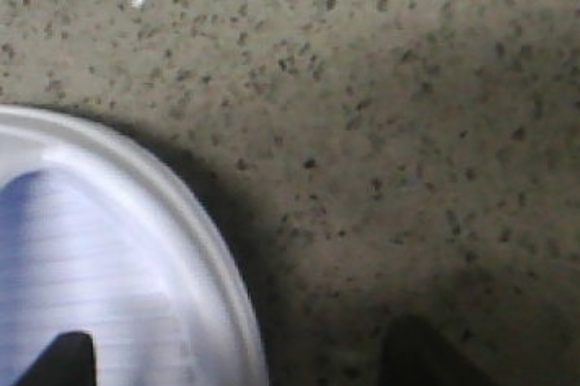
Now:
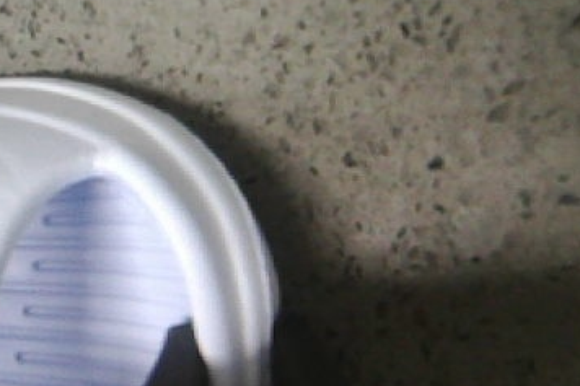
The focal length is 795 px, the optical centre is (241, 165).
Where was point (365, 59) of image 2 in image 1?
[252, 87]
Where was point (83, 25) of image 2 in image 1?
[3, 65]
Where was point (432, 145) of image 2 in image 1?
[308, 150]
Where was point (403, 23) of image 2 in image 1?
[281, 60]
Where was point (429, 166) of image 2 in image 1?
[306, 166]
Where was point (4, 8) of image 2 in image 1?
out of view
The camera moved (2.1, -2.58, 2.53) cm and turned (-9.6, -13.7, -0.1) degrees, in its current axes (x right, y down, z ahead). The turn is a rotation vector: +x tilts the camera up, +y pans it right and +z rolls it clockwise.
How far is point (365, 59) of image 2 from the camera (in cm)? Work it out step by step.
In image 1: (252, 87)
Lens distortion: small
With the camera's turn undone = (252, 87) rotated by (9.6, 13.7, 0.1) degrees = (451, -57)
Parallax in y = -57 - 59 = -116 px
Pixels from centre = -57 - 165 = -222 px
Depth = (focal length * move down - pixels from centre * move ahead) / parallax = (795 * (-2.58) - (-222) * 2.53) / (-116) = (-2051.1 - (-561.66)) / (-116) = -1489.44 / (-116) = 12.8 cm
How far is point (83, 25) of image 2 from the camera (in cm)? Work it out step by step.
In image 1: (3, 65)
Lens distortion: small
With the camera's turn undone = (3, 65) rotated by (9.6, 13.7, 0.1) degrees = (196, -68)
Parallax in x = 196 - 83 = 113 px
Pixels from centre = 196 - 241 = -45 px
Depth = (focal length * move right - pixels from centre * move ahead) / parallax = (795 * 2.1 - (-45) * 2.53) / 113 = (1669.5 - (-113.85)) / 113 = 1783.35 / 113 = 15.8 cm
